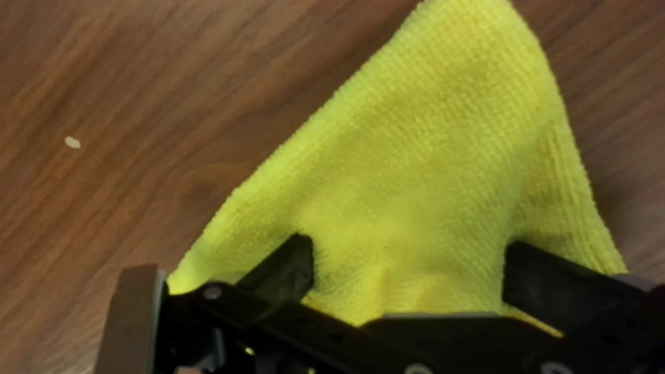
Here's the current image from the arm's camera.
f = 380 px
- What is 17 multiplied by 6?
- 102
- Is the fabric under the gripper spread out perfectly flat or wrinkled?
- Wrinkled
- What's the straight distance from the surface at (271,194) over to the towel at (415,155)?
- 5.1 centimetres
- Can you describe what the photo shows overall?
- A bright yellow cloth is lying on a brown wood-grain surface, with the dark fingers of a gripper over its lower part. A small pale speck sits on the surface to the left.
